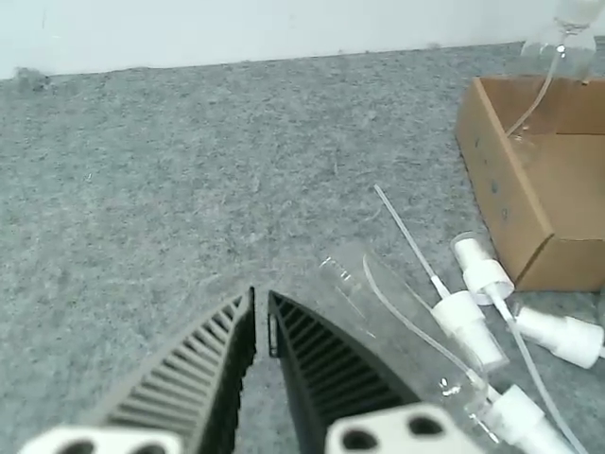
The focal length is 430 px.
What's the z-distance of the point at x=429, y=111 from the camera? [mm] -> 361
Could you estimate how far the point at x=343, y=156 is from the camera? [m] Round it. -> 0.31
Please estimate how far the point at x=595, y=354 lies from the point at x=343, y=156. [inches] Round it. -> 8
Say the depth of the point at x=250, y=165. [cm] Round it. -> 31
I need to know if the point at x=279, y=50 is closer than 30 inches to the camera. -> yes
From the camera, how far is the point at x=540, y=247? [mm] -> 219
